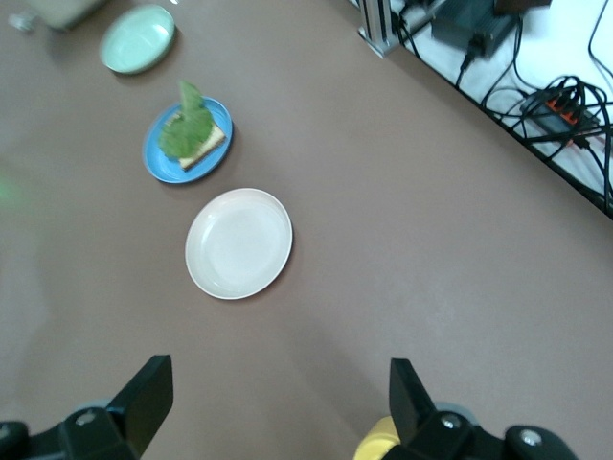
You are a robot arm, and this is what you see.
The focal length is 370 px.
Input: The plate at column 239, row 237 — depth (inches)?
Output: 25.8 inches
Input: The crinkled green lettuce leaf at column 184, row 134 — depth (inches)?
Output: 28.9 inches
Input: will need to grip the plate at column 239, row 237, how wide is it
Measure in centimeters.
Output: 19.9 centimeters
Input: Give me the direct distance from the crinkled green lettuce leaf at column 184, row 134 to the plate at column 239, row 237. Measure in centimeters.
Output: 25.0 centimeters
